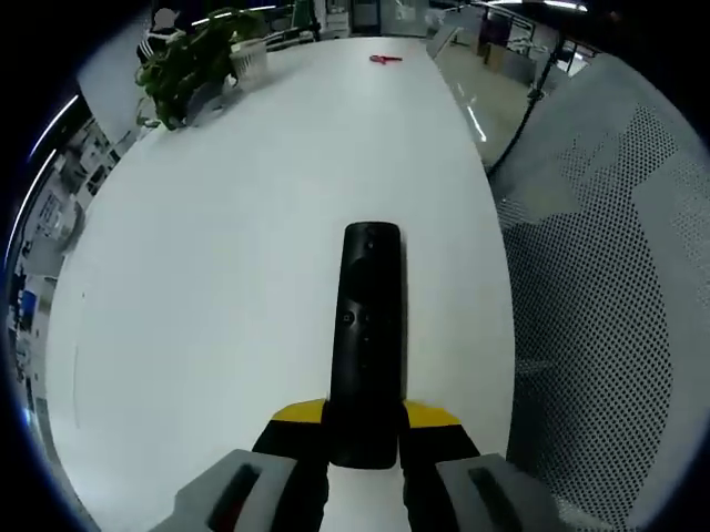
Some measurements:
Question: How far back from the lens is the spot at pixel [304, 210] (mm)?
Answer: Its depth is about 183 mm.

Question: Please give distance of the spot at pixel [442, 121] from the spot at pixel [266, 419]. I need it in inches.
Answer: The distance is about 14.1 in.

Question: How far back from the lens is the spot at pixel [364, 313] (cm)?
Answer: Depth: 11.4 cm.

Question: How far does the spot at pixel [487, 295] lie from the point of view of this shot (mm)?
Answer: Maybe 146 mm.

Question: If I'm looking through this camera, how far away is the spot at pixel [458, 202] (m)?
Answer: That's 0.180 m.

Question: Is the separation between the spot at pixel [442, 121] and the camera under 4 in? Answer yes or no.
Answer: no

